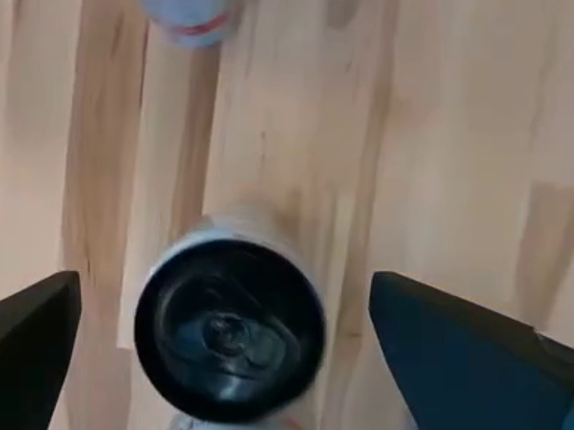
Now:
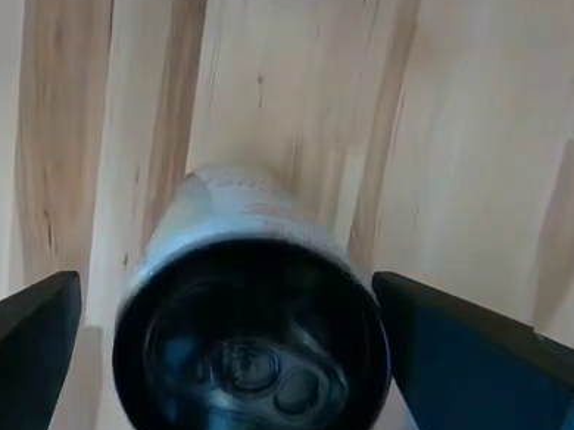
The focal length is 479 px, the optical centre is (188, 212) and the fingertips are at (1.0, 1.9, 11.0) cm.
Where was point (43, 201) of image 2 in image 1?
[84, 242]
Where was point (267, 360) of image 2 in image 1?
[244, 332]
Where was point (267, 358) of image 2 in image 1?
[244, 331]
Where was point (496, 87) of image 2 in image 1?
[465, 140]
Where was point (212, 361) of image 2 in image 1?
[204, 333]
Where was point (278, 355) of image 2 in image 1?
[252, 328]
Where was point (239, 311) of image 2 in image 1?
[224, 297]
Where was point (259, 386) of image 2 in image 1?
[238, 350]
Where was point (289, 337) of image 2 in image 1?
[260, 316]
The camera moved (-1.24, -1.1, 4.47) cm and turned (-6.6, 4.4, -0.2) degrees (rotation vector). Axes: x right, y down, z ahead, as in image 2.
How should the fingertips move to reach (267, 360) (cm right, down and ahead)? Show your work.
Match in image 1: (244, 332)
Lens distortion: small
Corrected for the turn = (244, 332) rotated by (6.6, -4.4, 0.2) degrees = (206, 274)
Disparity in y = 274 − 360 = -86 px
Pixels from centre = 274 − 212 = 62 px
Depth = (focal length × move down − pixels from centre × move ahead) / disparity = (479 × (-1.1) − 62 × 4.47) / (-86) = (-526.9 − 277.14) / (-86) = -804.04 / (-86) = 9.3 cm
Right of the camera = (x − centre x) × depth / focal length = (267 − 188) × 9.3 / 479 = 1.5 cm
Down from the camera = (y − centre y) × depth / focal length = (360 − 212) × 9.3 / 479 = 2.9 cm
Offset = (right, down, depth) − fingertips = (1.5, 2.9, 9.3) − (1.0, 1.9, 11.0) = (0.5, 1.0, -1.7) cm
Between the fingers? yes
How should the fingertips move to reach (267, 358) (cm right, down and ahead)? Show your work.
Match in image 1: (244, 331)
Lens distortion: small
Corrected for the turn = (244, 331) rotated by (6.6, -4.4, 0.2) degrees = (206, 273)
Disparity in y = 273 − 358 = -85 px
Pixels from centre = 273 − 212 = 61 px
Depth = (focal length × move down − pixels from centre × move ahead) / disparity = (479 × (-1.1) − 61 × 4.47) / (-85) = (-526.9 − 272.67) / (-85) = -799.57 / (-85) = 9.4 cm
Right of the camera = (x − centre x) × depth / focal length = (267 − 188) × 9.4 / 479 = 1.6 cm
Down from the camera = (y − centre y) × depth / focal length = (358 − 212) × 9.4 / 479 = 2.9 cm
Offset = (right, down, depth) − fingertips = (1.6, 2.9, 9.4) − (1.0, 1.9, 11.0) = (0.6, 1.0, -1.6) cm
Between the fingers? yes
